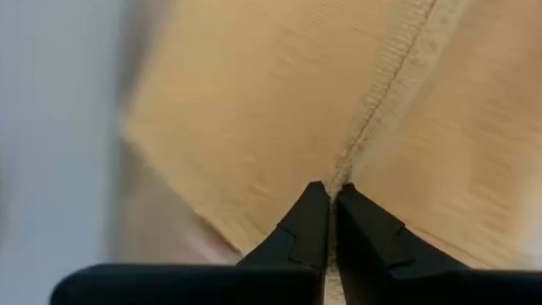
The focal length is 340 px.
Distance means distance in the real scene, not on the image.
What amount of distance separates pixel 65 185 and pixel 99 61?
72 mm

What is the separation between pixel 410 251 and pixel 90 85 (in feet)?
0.61

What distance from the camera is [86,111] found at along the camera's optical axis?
0.624 ft

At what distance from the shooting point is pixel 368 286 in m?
0.07

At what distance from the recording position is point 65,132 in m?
0.19

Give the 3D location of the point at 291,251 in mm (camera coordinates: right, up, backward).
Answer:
(4, -19, -64)

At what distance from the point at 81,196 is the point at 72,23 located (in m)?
0.10

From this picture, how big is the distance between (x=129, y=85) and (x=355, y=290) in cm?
17.9

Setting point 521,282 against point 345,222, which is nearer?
point 521,282

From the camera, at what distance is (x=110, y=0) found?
183 mm

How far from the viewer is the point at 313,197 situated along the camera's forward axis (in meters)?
0.09

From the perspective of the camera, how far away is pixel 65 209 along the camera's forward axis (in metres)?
0.20

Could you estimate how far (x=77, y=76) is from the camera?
0.588ft

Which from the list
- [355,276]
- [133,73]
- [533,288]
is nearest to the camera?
[533,288]

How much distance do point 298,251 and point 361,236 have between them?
1.5 centimetres

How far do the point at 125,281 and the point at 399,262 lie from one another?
4.4cm

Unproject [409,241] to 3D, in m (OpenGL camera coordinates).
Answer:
(0.028, -0.018, -0.066)

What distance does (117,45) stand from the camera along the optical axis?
0.644 ft

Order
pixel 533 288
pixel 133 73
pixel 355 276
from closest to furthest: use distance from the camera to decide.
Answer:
pixel 533 288 < pixel 355 276 < pixel 133 73

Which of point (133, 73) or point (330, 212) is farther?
point (133, 73)

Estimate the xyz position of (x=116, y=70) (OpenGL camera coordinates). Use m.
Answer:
(-0.090, 0.049, -0.200)

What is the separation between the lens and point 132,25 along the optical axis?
20.1 cm

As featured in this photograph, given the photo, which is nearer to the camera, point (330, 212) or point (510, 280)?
point (510, 280)
